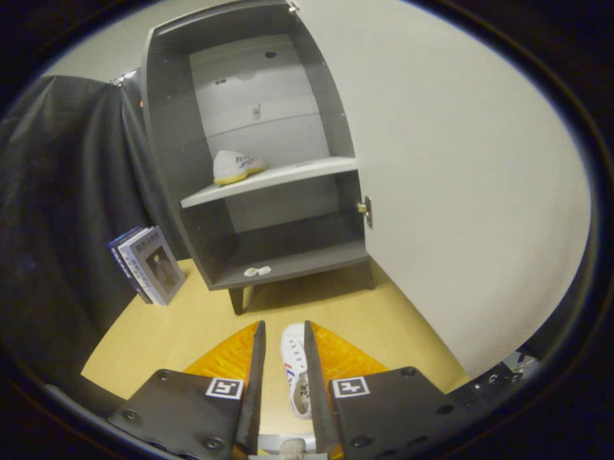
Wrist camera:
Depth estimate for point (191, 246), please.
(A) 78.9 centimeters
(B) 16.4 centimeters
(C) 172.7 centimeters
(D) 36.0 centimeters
(D) 36.0 centimeters

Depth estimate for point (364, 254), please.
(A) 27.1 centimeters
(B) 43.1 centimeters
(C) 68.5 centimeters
(B) 43.1 centimeters

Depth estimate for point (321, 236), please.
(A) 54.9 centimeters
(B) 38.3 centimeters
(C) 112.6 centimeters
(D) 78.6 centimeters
(A) 54.9 centimeters

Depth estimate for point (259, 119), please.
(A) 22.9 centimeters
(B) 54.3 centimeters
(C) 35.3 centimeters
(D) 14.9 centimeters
(B) 54.3 centimeters

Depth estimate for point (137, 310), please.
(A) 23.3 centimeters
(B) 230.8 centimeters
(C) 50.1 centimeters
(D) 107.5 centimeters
(C) 50.1 centimeters

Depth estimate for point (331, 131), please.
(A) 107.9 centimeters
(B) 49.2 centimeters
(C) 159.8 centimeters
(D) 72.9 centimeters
(B) 49.2 centimeters

